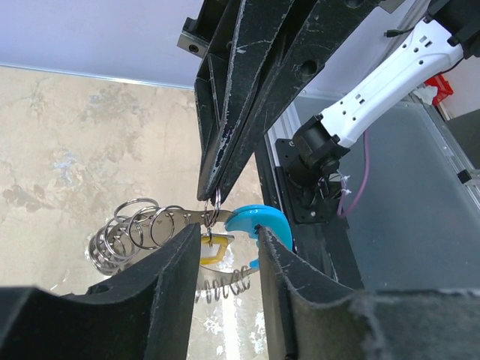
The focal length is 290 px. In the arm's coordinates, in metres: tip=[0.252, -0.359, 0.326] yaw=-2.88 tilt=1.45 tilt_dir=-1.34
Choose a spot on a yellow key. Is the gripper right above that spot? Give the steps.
Yellow key: pixel (219, 239)
Going straight down, the gripper lands at: (220, 247)
Error right in the picture ≈ -0.002 m
Error up in the picture ≈ 0.005 m
Picture right, in the arm's axes = (cos(yaw), sin(yaw)) = (cos(-2.88), sin(-2.88)) = (-0.966, -0.259)
Picture up, in the arm's axes = (-sin(yaw), cos(yaw)) = (0.259, -0.966)
Move = error right × picture right + error up × picture up = -0.002 × (-0.966, -0.259) + 0.005 × (0.259, -0.966) = (0.003, -0.004) m
Target = tip + move = (0.252, -0.359) + (0.003, -0.004) = (0.255, -0.363) m
Distance to move = √(0.003² + (-0.004)²) = 0.005 m
Lined up (within 0.02 m)? 0.005 < 0.02, so yes
